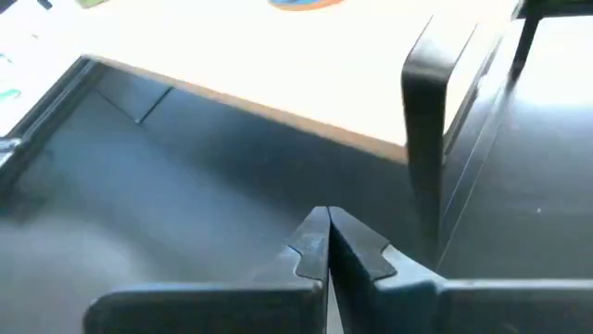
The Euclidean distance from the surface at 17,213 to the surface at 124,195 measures 19.2 centimeters.
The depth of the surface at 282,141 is 31.4 centimeters.
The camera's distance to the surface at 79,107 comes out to 51.2 centimeters.
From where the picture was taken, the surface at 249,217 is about 27.8 centimeters away.
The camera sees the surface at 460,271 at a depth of 20.1 centimeters.
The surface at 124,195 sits 35.5 centimeters from the camera.
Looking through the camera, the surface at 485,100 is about 26.2 centimeters away.
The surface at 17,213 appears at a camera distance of 41.0 centimeters.
